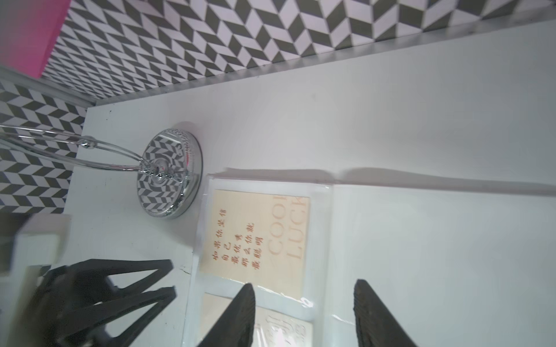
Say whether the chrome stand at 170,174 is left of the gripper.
yes

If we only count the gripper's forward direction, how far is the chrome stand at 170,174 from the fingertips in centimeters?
22.7

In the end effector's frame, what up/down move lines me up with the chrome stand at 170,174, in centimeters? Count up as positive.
-5.1

